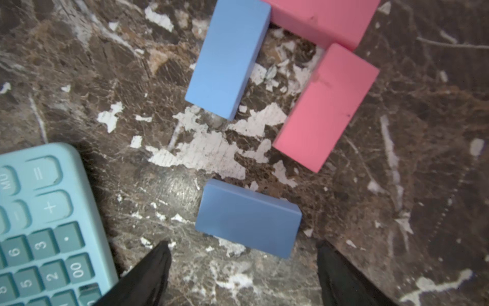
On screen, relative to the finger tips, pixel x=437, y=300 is lower.
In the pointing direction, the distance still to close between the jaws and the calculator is 1.0cm.
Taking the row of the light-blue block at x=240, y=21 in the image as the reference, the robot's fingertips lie below it.
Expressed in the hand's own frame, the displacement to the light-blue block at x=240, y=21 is 0.2cm to the left, 10.6cm up and 4.9cm forward.
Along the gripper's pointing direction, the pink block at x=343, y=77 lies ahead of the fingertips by 3.6cm.
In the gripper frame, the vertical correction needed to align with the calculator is 2.8cm down.
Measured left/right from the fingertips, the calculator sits 12.9cm to the left.
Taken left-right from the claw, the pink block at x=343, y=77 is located 5.3cm to the right.
